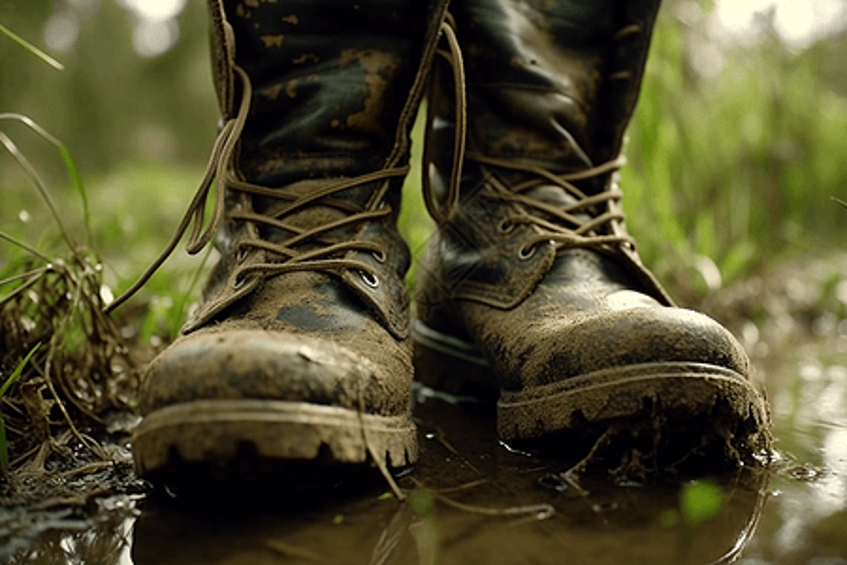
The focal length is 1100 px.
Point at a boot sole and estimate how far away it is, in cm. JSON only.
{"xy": [605, 400], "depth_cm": 46.5}
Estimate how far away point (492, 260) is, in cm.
57.5
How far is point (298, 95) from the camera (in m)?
0.538
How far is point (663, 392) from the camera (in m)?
0.454
